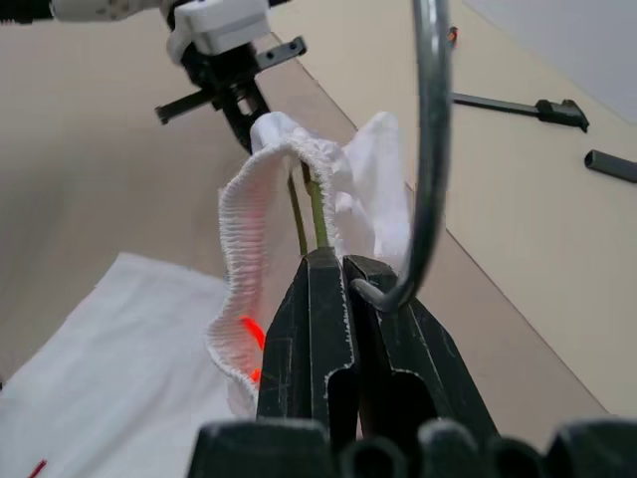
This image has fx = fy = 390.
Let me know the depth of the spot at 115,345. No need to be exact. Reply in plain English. Roughly 28 cm from the viewpoint.
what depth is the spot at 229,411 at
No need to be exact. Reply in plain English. The spot at 229,411 sits about 27 cm away.
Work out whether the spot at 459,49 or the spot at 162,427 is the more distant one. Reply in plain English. The spot at 459,49, it's more distant.
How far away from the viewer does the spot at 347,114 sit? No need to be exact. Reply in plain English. The camera is 48 cm from the spot at 347,114.
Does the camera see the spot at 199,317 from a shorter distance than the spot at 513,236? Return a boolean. true
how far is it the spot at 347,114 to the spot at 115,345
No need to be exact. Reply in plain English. Best guess: 35 cm.
